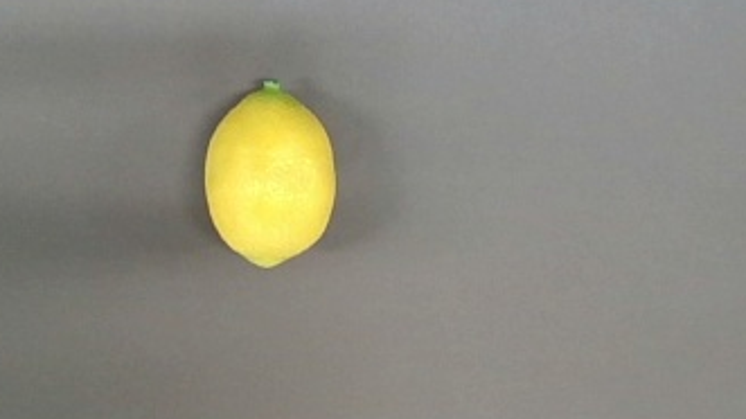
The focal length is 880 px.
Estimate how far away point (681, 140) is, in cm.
47.1
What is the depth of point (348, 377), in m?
0.49
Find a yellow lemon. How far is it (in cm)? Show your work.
Location: (269, 176)
Opposite edges: (215, 124), (324, 232)
Size in the image = sqrt((324 - 215)**2 + (232 - 124)**2) = 153 px
Actual size ~ 7.5 cm
Distance = focal length * actual size / size in the image = 880 * 7.5 / 153 = 43.1 cm
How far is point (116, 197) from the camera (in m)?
0.46
